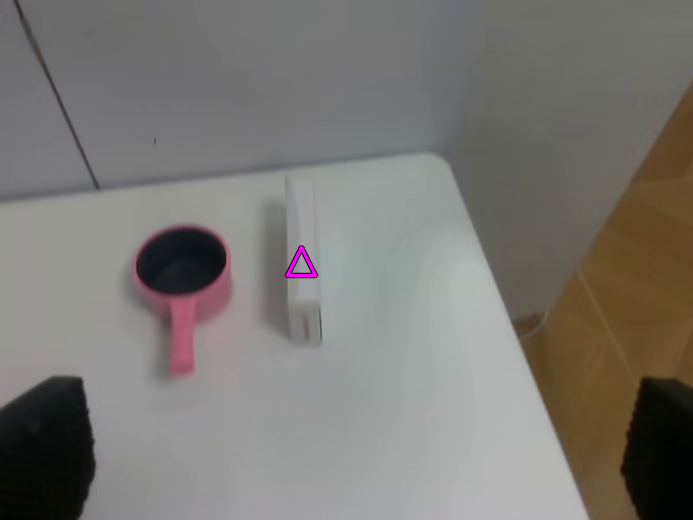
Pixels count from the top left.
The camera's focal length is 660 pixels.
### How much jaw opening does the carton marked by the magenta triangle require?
2.8 cm.

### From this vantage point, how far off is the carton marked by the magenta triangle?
58.5 cm.

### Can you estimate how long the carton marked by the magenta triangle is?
16.5 cm.

